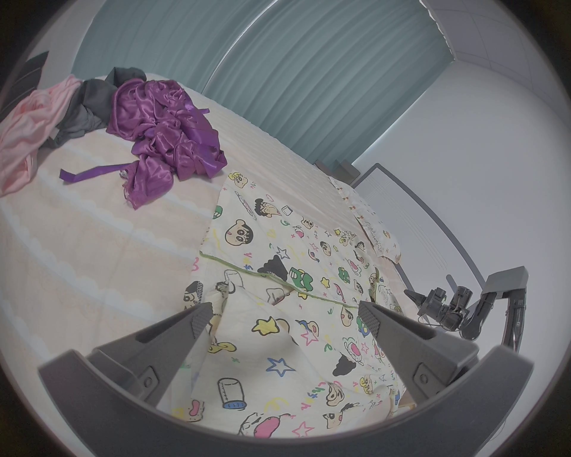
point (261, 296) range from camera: 18.2 cm
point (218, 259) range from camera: 17.4 cm
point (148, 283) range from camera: 11.1 cm
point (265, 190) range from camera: 38.3 cm
